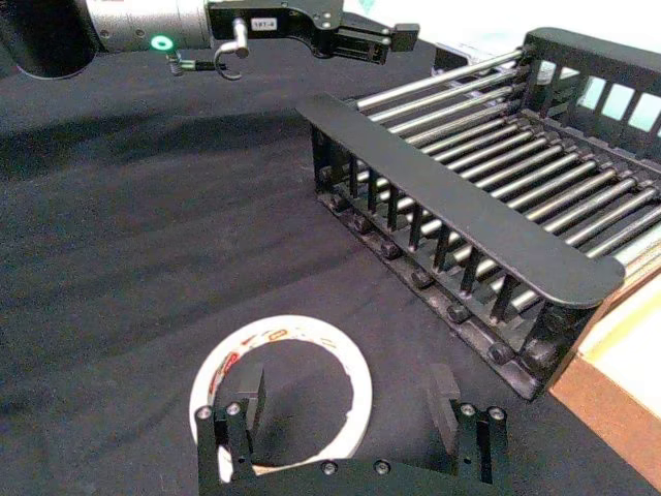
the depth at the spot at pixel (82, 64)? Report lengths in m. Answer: 0.310 meters
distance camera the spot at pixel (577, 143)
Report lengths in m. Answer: 0.362 meters
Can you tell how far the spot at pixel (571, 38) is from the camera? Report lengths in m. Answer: 0.342 meters
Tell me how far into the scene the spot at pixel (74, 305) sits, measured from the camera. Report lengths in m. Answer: 0.270 meters
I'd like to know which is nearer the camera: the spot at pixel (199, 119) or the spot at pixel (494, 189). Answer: the spot at pixel (494, 189)
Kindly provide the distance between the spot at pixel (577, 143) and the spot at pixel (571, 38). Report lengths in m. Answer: 0.087 meters
